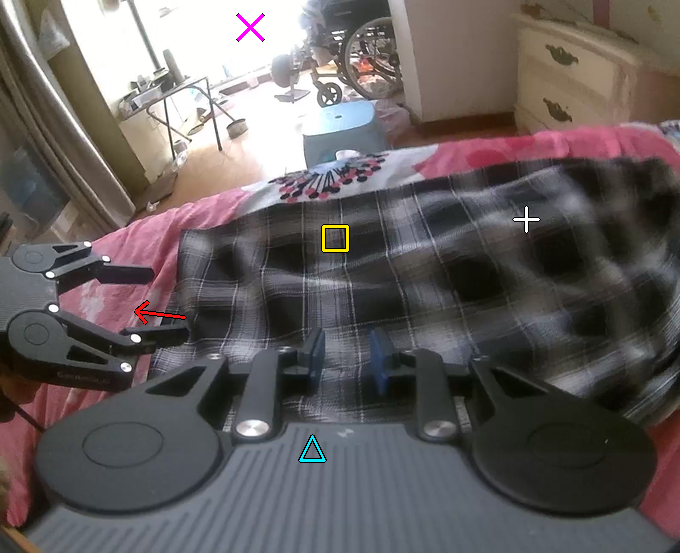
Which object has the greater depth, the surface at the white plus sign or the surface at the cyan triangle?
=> surface at the white plus sign
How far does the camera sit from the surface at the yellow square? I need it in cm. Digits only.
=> 25.4
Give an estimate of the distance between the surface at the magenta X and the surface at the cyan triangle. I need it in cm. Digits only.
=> 297.2
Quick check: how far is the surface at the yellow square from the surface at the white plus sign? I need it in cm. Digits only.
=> 14.7
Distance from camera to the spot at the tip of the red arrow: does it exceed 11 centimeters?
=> yes
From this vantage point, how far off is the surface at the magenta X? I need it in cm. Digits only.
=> 206.6
